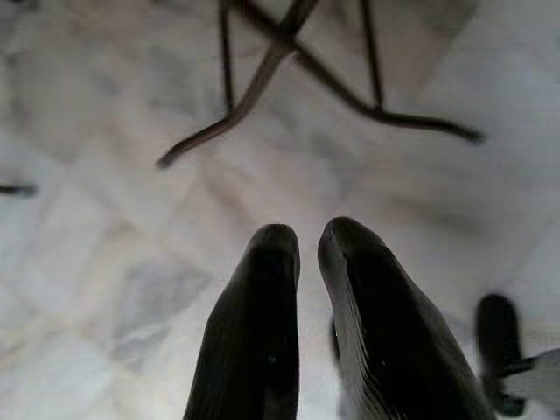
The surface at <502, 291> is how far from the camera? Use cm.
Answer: roughly 62.8 centimeters
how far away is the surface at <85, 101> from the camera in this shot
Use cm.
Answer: roughly 83.2 centimeters
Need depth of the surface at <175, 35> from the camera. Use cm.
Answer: roughly 82.6 centimeters
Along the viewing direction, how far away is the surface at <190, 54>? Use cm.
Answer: roughly 81.6 centimeters
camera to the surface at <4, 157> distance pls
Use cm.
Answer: roughly 84.4 centimeters
